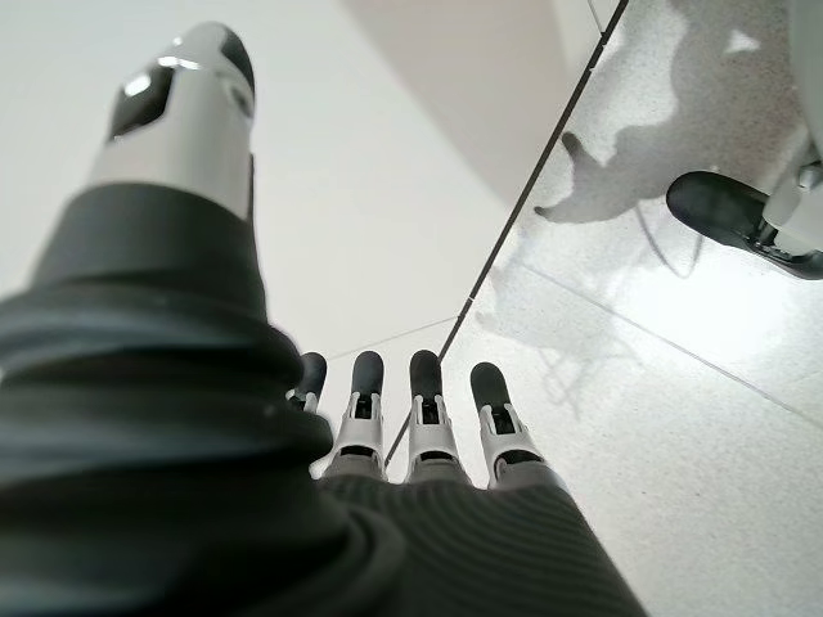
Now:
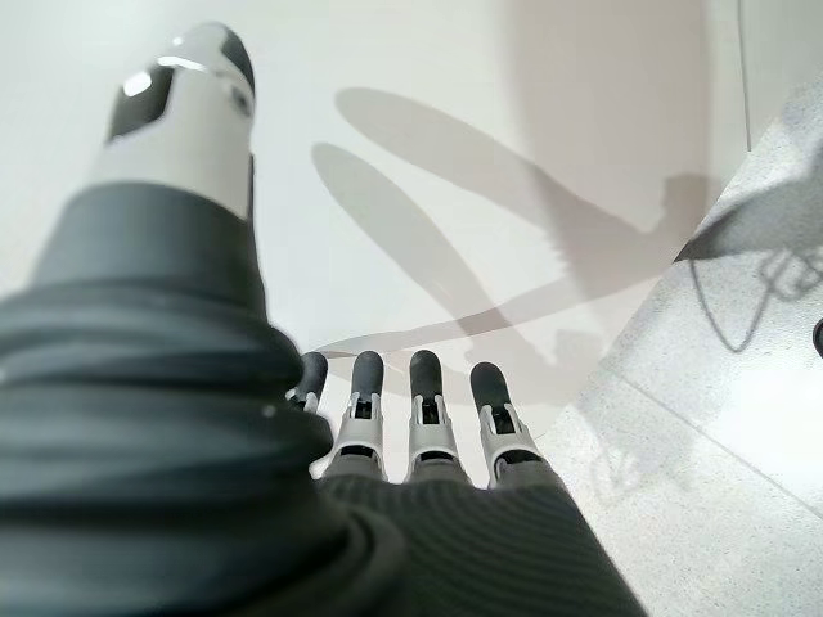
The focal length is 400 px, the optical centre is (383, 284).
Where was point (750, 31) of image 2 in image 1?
out of view
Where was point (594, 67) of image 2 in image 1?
out of view
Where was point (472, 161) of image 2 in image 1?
out of view
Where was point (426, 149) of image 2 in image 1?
out of view
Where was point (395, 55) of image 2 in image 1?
out of view
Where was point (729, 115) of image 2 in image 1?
out of view
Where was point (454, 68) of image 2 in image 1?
out of view
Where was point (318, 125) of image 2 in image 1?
out of view
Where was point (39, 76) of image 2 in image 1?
out of view
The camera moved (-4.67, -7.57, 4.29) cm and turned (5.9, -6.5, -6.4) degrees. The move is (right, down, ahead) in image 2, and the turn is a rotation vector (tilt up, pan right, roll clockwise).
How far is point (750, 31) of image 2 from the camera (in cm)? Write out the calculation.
Same point in image 1: out of view, so can't triangulate
Depth ≈ 29.0 cm
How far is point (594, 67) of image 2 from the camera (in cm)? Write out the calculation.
Same point in image 1: out of view, so can't triangulate
Depth ≈ 20.3 cm
